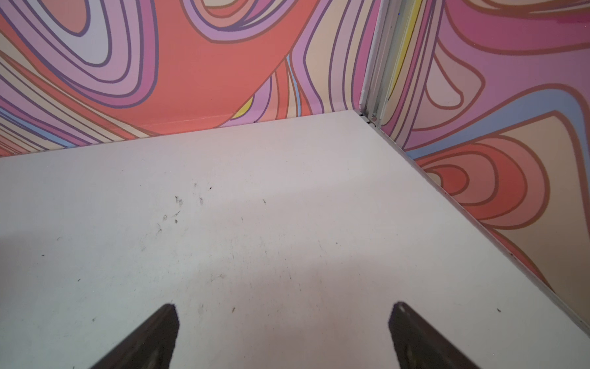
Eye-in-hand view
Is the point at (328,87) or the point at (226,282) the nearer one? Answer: the point at (226,282)
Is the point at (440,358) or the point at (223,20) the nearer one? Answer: the point at (440,358)
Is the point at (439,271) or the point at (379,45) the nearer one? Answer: the point at (439,271)
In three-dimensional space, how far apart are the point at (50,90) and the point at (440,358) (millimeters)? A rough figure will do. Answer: 513 mm
